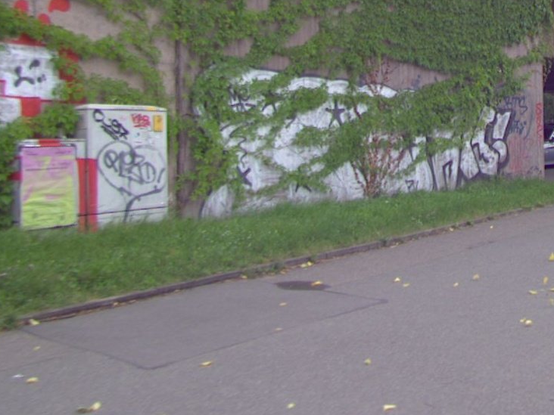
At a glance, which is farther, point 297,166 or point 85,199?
point 297,166

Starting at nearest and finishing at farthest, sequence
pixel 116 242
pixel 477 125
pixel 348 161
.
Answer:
pixel 116 242 < pixel 348 161 < pixel 477 125

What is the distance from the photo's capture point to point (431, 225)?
9.68 metres

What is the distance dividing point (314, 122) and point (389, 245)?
13.7ft

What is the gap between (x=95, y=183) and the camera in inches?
373

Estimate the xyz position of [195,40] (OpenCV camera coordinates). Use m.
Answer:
(-1.09, -2.23, 10.72)

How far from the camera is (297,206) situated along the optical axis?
419 inches

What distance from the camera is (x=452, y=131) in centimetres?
1452

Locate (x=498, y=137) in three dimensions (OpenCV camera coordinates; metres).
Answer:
(4.64, -1.37, 15.32)

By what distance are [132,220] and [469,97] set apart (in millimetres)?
7674

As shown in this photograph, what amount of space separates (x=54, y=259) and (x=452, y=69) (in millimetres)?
9450

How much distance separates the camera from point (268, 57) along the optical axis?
1148 centimetres

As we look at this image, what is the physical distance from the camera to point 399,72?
13.5 metres

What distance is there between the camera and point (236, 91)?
11.3 metres

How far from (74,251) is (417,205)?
15.8ft

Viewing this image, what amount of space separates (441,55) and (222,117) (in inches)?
201

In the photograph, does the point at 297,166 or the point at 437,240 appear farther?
the point at 297,166

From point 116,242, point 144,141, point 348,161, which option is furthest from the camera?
point 348,161

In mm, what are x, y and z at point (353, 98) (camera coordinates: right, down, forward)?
(1296, -1792, 12854)

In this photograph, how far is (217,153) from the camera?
11090mm

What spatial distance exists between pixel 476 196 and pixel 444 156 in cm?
199

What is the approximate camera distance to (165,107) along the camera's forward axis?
10.1 m
